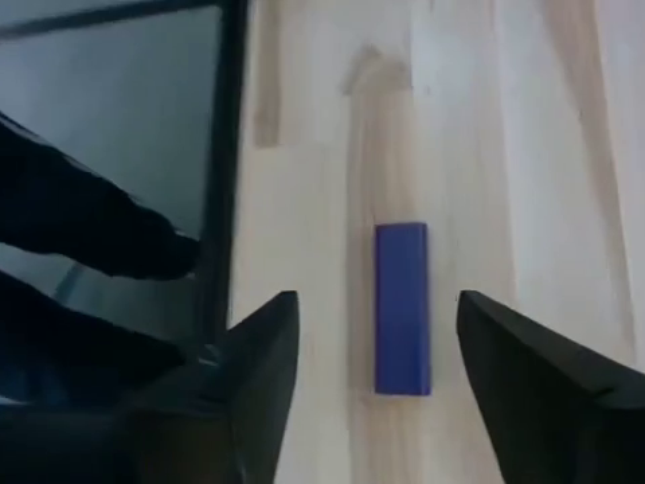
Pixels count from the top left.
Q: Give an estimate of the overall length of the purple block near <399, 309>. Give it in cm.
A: 7.6 cm
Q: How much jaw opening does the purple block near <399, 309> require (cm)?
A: 2.4 cm
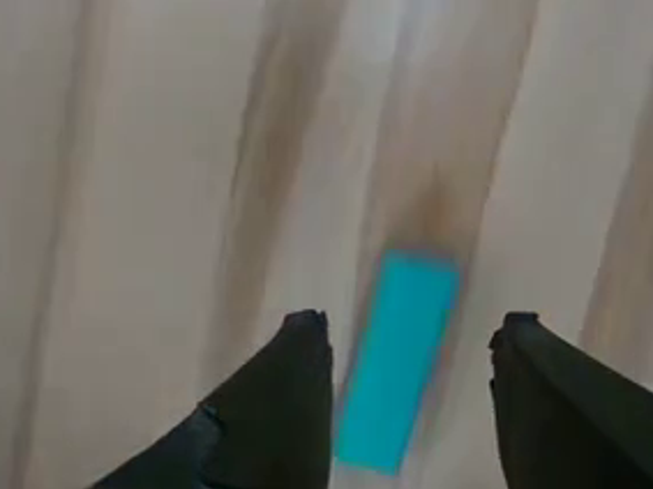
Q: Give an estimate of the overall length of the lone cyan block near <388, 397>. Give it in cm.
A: 7.8 cm
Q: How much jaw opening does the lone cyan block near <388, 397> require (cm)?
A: 2.5 cm
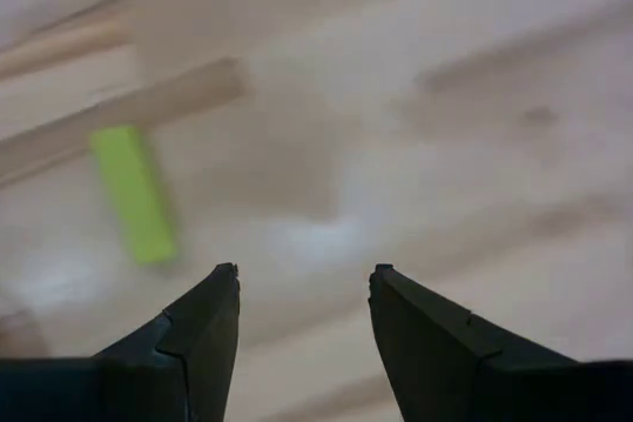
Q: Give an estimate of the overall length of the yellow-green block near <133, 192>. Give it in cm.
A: 8.2 cm
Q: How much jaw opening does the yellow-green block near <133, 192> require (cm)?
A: 3.0 cm
